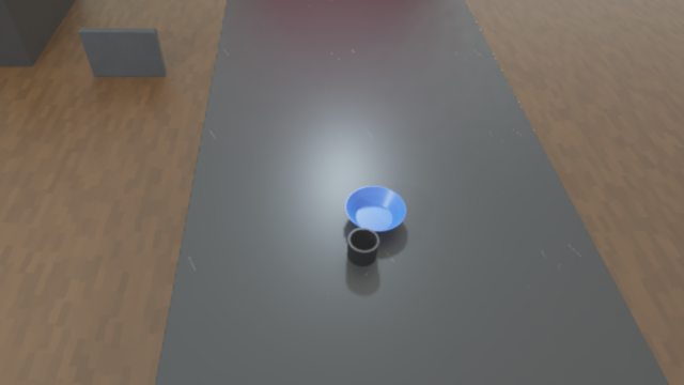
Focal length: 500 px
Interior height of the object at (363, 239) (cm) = 3.4
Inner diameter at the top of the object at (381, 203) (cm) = 9.8
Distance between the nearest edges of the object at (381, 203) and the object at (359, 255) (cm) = 0.6
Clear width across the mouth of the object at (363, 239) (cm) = 4.2
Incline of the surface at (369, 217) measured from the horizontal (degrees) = 0
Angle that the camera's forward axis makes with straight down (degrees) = 44
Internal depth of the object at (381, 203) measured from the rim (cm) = 2.4
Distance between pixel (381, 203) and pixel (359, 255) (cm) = 13.9
